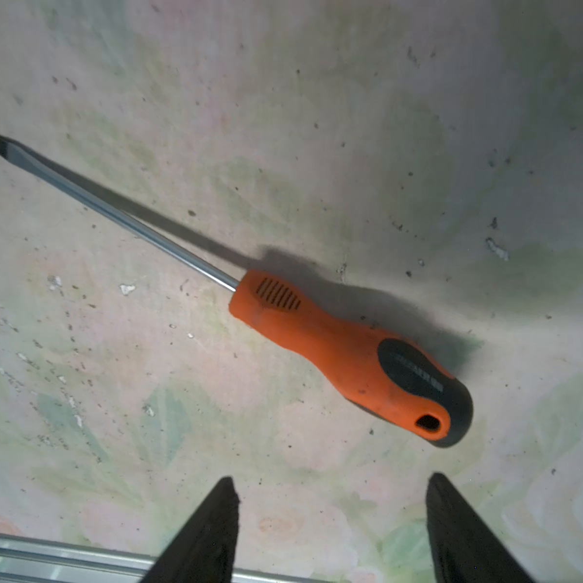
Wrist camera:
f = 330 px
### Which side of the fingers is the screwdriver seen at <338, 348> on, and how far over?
0.5 cm right

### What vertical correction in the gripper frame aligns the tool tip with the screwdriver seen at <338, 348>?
2.2 cm up

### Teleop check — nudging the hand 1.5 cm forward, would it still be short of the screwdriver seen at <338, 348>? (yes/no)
yes

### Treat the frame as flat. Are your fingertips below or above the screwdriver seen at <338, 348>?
below

